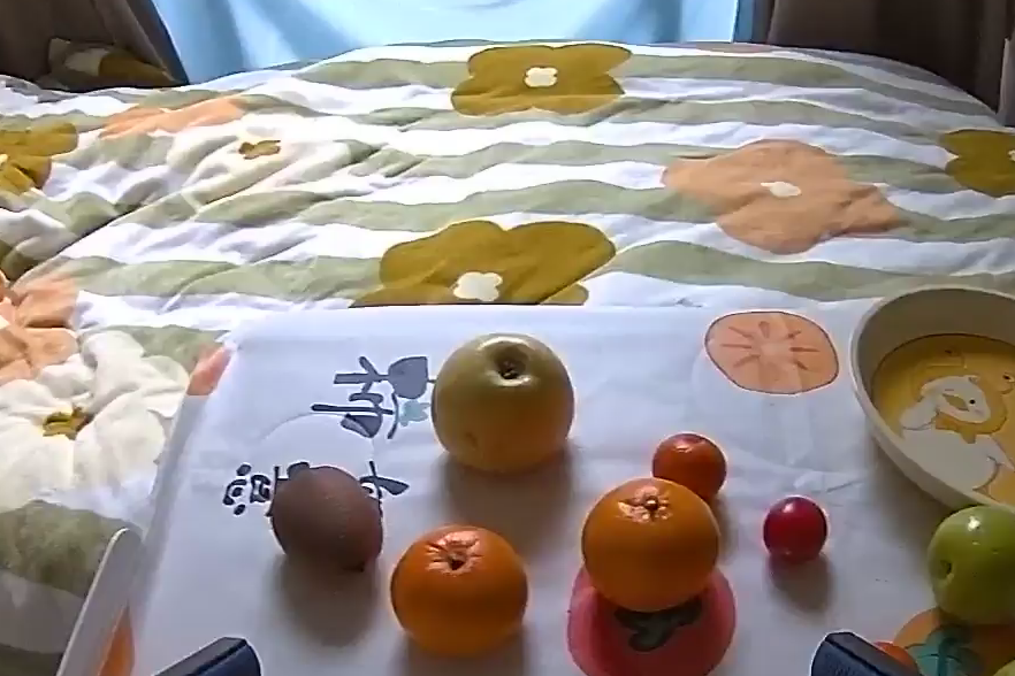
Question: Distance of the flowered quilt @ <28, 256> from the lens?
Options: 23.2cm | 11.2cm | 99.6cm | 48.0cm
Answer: 99.6cm

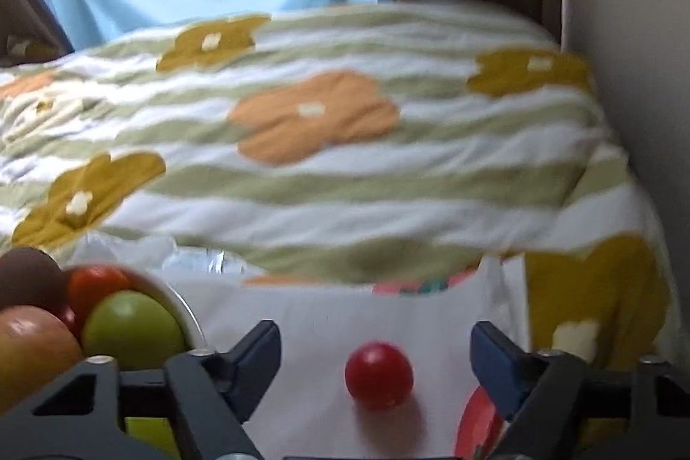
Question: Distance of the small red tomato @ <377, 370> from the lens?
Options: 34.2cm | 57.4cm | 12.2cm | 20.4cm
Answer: 20.4cm

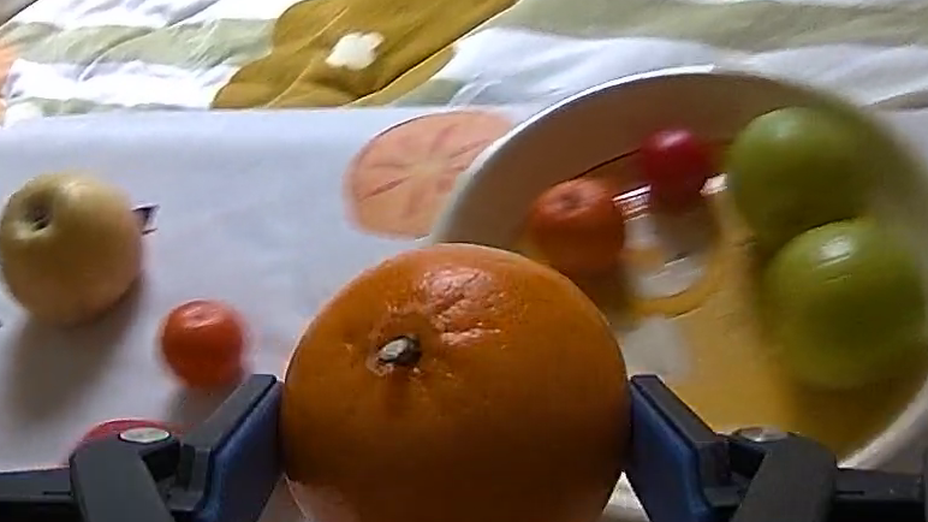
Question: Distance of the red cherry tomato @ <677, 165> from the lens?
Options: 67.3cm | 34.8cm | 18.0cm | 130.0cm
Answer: 34.8cm

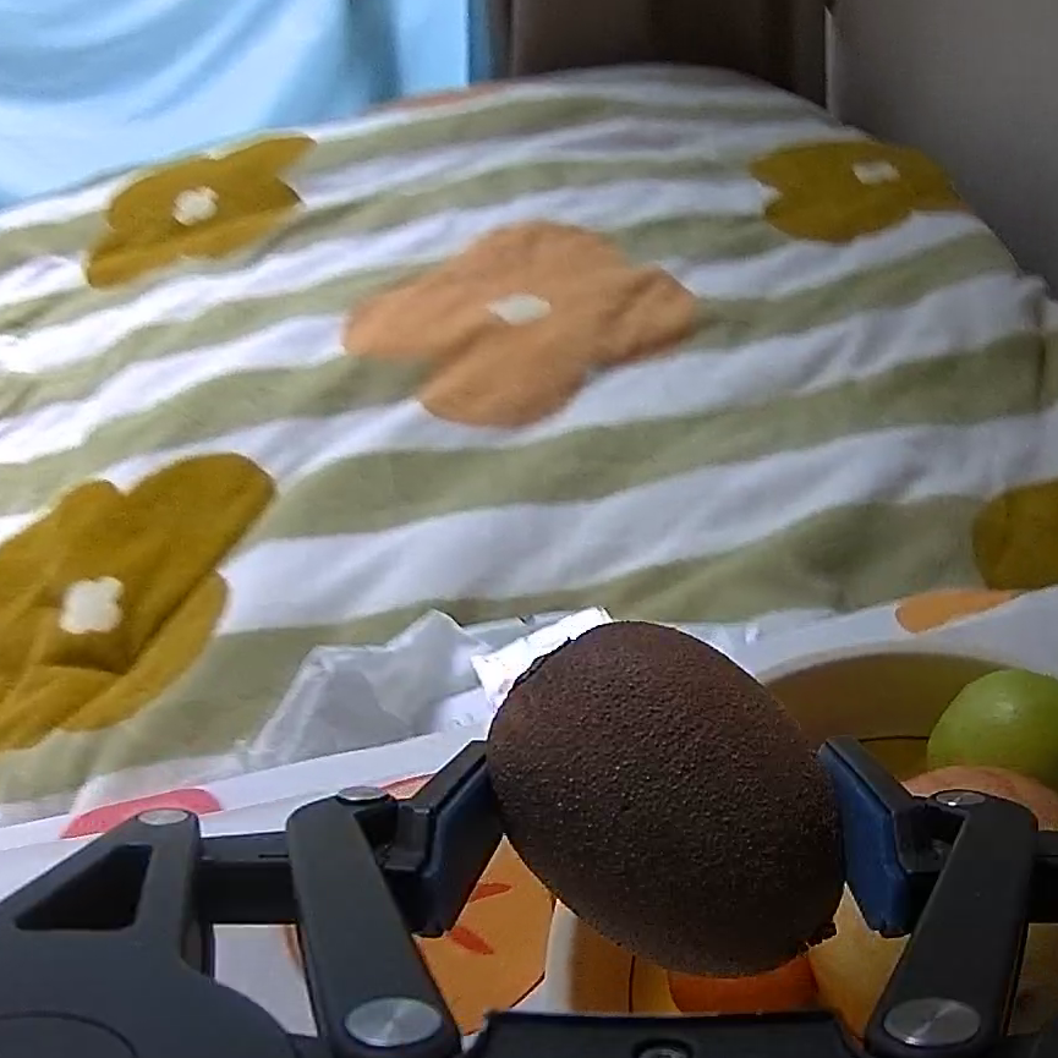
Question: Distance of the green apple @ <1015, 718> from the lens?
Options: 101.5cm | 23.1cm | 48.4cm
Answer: 23.1cm

